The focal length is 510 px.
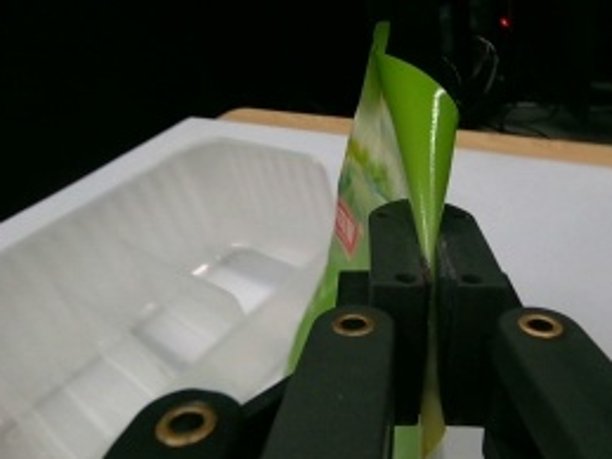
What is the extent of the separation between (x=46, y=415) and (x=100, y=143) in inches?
37.42

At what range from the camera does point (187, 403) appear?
0.064 m

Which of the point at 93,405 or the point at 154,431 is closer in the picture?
the point at 154,431

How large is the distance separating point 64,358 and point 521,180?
349mm

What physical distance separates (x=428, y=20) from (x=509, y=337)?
1653mm

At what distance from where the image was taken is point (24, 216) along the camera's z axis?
0.573m

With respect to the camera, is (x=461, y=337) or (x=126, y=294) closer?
(x=461, y=337)

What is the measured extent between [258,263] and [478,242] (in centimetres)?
31.6

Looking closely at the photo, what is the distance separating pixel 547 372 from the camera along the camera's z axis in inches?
2.31

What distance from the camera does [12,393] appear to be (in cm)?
32.8

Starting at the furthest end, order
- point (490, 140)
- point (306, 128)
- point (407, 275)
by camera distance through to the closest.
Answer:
1. point (306, 128)
2. point (490, 140)
3. point (407, 275)

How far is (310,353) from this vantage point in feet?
0.222

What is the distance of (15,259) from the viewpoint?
31.8 cm

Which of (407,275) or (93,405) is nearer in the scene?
(407,275)

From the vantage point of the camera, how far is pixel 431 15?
1535 millimetres

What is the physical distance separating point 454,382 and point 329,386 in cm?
2.9

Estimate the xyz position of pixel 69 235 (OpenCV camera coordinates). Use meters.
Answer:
(-0.143, 0.004, 0.334)

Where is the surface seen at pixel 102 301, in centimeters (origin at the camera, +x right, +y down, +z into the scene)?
(-13.1, 4.7, 35.4)

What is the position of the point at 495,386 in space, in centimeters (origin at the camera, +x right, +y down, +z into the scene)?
(2.8, 2.4, 7.4)

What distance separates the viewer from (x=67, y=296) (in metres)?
0.338

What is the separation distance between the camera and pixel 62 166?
1.124 metres

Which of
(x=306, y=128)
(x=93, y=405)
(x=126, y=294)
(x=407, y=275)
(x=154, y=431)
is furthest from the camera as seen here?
(x=306, y=128)

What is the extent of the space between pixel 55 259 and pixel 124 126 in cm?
95.7
